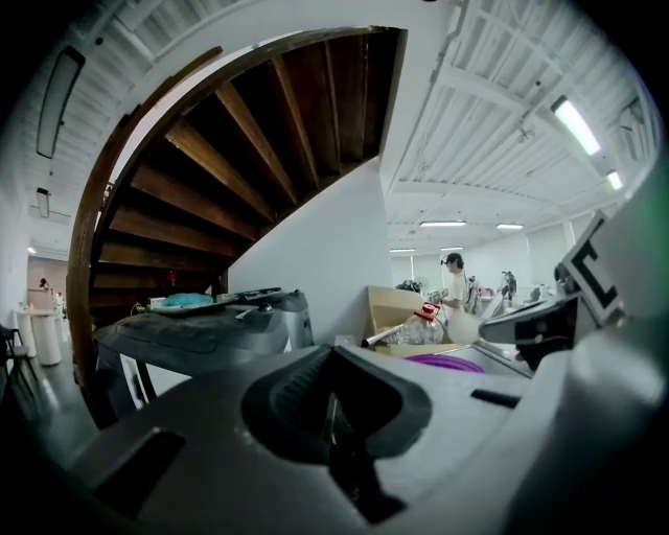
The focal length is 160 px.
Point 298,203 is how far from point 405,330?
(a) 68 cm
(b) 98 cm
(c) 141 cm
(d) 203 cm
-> c
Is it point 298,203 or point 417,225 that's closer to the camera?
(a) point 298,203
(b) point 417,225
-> a
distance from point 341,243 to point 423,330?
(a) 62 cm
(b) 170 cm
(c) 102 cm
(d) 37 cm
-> c
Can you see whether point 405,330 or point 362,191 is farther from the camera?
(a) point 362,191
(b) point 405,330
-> a
